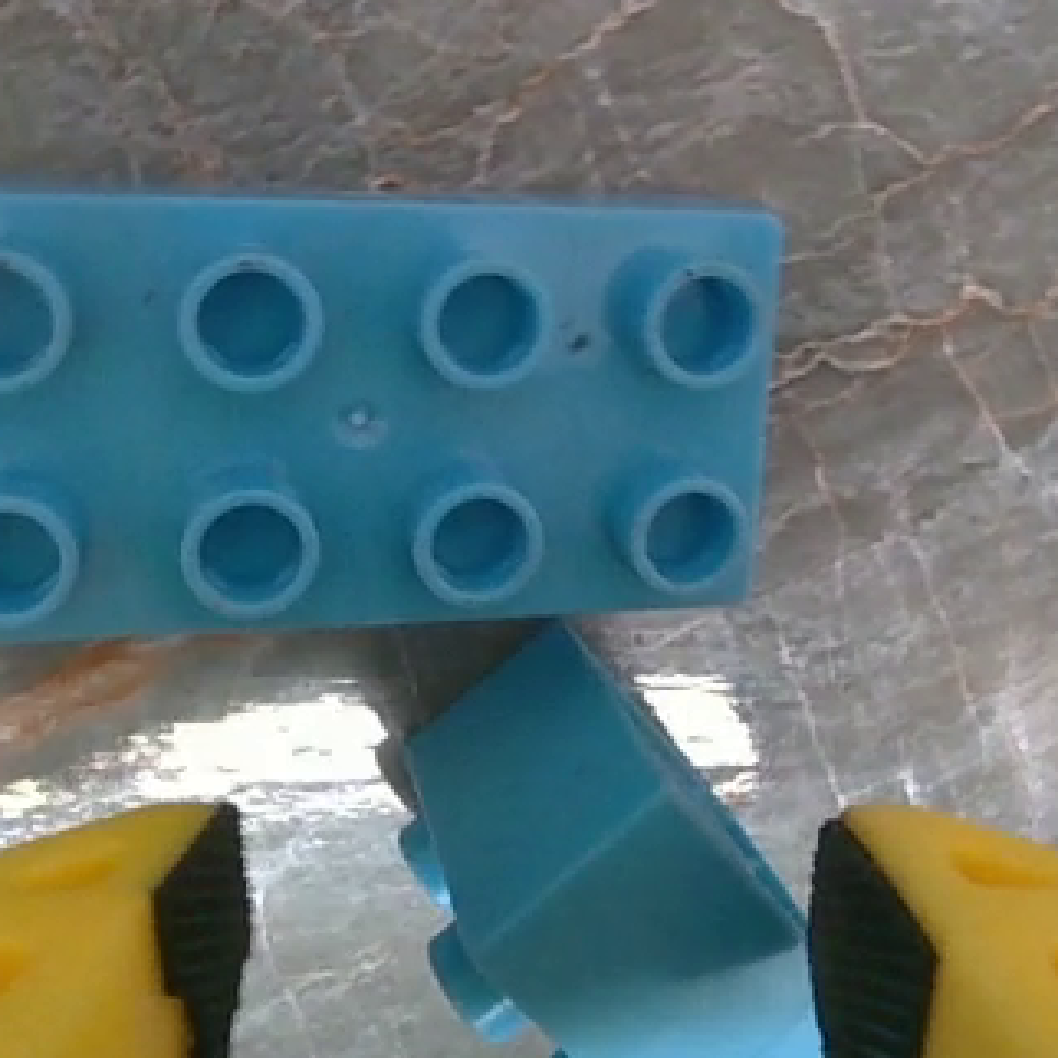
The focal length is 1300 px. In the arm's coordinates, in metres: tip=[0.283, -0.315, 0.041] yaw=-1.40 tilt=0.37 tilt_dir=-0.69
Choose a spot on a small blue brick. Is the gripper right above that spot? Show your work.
Small blue brick: at (629, 928)
Spot straight below the gripper: (515, 839)
Offset right in the image ≈ 0.007 m
Offset up in the image ≈ -0.006 m
Image right, in the arm's axes = (cos(yaw), sin(yaw)) = (cos(-1.40), sin(-1.40)) = (0.170, -0.985)
Image up, in the arm's axes = (-sin(yaw), cos(yaw)) = (0.985, 0.170)
Move = offset right × image right + offset up × image up = 0.007 × (0.170, -0.985) + (-0.006) × (0.985, 0.170) = (-0.005, -0.008) m
New position = tip + move = (0.283, -0.315) + (-0.005, -0.008) = (0.278, -0.323) m
Length of the move = √((-0.005)² + (-0.008)²) = 0.009 m
Lined up (within 0.02 m)? 0.009 < 0.02, so yes
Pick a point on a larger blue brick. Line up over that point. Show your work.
Larger blue brick: at (182, 415)
Spot straight below the gripper: (515, 839)
Offset right in the image ≈ -0.022 m
Offset up in the image ≈ 0.033 m
Image right, in the arm's axes = (cos(yaw), sin(yaw)) = (cos(-1.40), sin(-1.40)) = (0.170, -0.985)
Image up, in the arm's axes = (-sin(yaw), cos(yaw)) = (0.985, 0.170)
Move = offset right × image right + offset up × image up = -0.022 × (0.170, -0.985) + 0.033 × (0.985, 0.170) = (0.029, 0.027) m
New position = tip + move = (0.283, -0.315) + (0.029, 0.027) = (0.312, -0.288) m
Length of the move = √(0.029² + 0.027²) = 0.040 m
Lined up before the move (within 0.02 m)? 0.040 ≥ 0.02, so no
